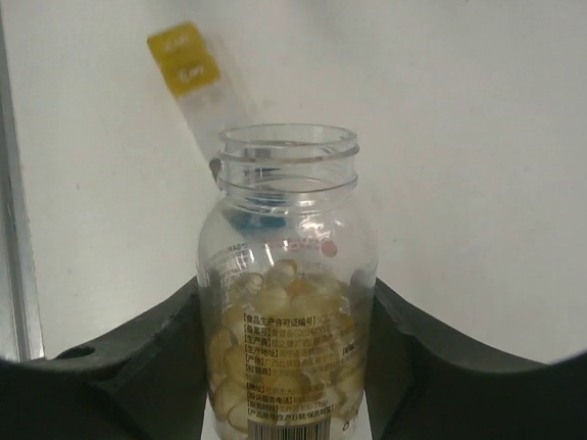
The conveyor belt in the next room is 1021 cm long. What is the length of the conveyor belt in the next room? 1021 cm
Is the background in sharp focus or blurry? Blurry
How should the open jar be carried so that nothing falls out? Keep it upright
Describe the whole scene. A clear, open jar with printed Chinese text sits between two dark gripper fingers, partly filled with round, yellowish capsules. Behind it is a pale, plain surface with a blurry strip-like object that has a yellow end. A thin dark and light edge runs down the left side.
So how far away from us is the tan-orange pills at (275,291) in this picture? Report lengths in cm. 9.2 centimetres
